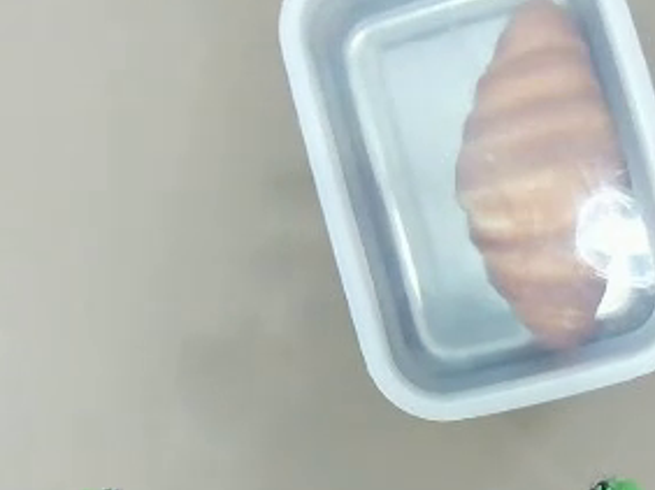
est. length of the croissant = 0.13 m
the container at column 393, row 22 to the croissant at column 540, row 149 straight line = 0.10 m
